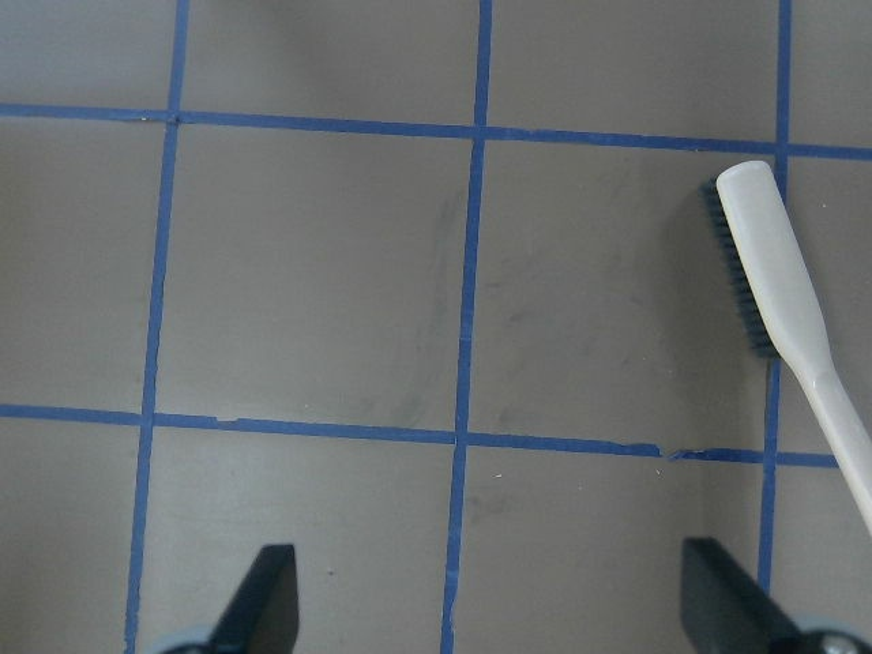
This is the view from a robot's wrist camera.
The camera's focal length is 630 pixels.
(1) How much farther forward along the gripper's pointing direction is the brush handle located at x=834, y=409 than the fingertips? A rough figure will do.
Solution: About 26 centimeters
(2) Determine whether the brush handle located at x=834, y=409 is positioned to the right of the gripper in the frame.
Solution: Yes
